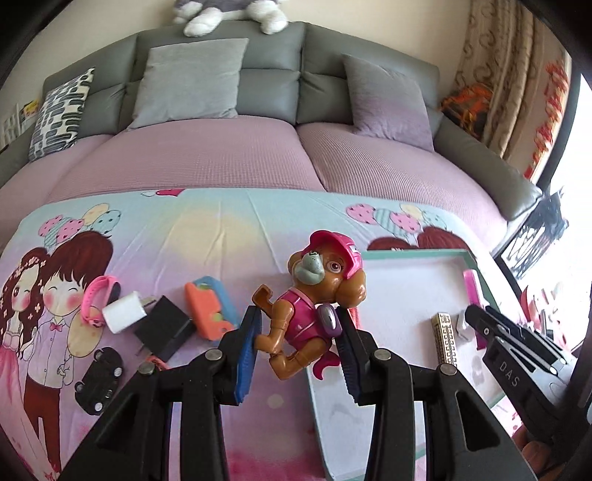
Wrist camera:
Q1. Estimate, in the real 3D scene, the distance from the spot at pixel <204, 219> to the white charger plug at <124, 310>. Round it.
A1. 17 cm

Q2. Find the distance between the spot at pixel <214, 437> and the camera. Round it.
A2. 4 cm

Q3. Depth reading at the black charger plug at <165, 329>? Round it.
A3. 17 cm

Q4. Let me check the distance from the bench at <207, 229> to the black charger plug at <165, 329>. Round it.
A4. 15 cm

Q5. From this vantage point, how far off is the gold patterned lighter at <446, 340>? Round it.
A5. 20 cm

